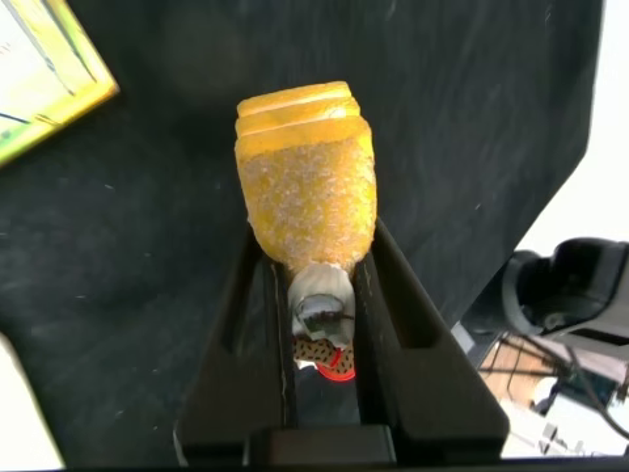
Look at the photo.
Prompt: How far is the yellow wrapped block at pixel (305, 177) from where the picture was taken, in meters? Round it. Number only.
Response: 0.08

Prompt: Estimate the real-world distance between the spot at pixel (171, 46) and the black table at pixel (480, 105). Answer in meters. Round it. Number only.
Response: 0.24

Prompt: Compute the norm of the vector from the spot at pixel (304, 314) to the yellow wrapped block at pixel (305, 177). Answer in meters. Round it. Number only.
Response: 0.03

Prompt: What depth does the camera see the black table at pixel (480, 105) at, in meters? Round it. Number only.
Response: 0.32

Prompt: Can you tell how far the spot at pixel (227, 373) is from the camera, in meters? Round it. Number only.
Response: 0.07

